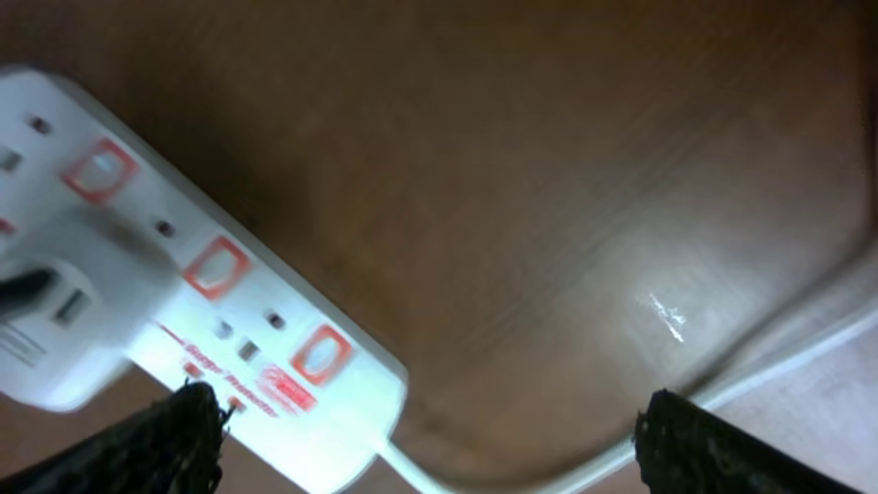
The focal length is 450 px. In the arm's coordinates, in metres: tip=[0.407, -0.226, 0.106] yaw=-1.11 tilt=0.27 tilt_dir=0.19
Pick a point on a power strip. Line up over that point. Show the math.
Power strip: at (248, 334)
Spot straight below the gripper: (418, 279)
Error right in the picture ≈ -0.068 m
Error up in the picture ≈ -0.016 m
Picture right, in the arm's axes = (cos(yaw), sin(yaw)) = (cos(-1.11), sin(-1.11)) = (0.445, -0.896)
Picture up, in the arm's axes = (-sin(yaw), cos(yaw)) = (0.896, 0.445)
Move = error right × picture right + error up × picture up = -0.068 × (0.445, -0.896) + (-0.016) × (0.896, 0.445) = (-0.045, 0.054) m
Goal = tip + move = (0.407, -0.226) + (-0.045, 0.054) = (0.362, -0.172) m
Distance to move = √((-0.045)² + 0.054²) = 0.070 m
Lined up to begin with (within 0.02 m)? 0.070 ≥ 0.02, so no
